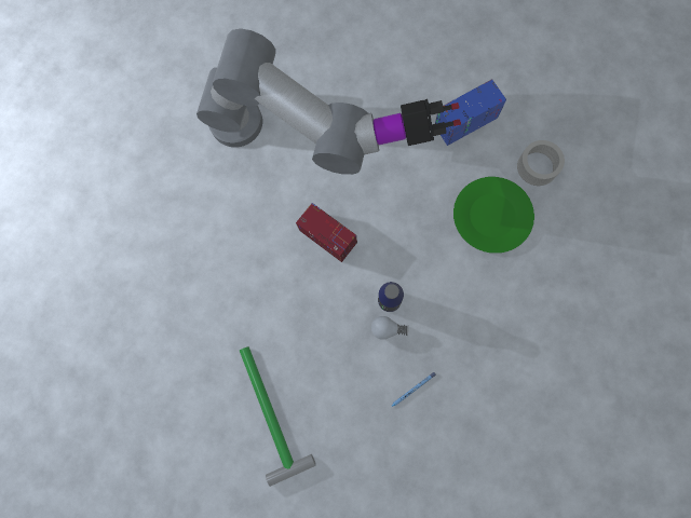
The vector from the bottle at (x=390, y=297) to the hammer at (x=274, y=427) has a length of 39 centimetres.
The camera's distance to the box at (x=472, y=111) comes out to 127 centimetres.
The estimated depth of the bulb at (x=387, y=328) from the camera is 121 centimetres.
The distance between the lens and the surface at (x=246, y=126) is 136 centimetres.
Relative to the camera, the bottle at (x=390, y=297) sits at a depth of 114 centimetres.
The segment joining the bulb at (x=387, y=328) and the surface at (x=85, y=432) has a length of 74 centimetres.
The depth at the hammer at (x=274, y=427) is 121 centimetres.
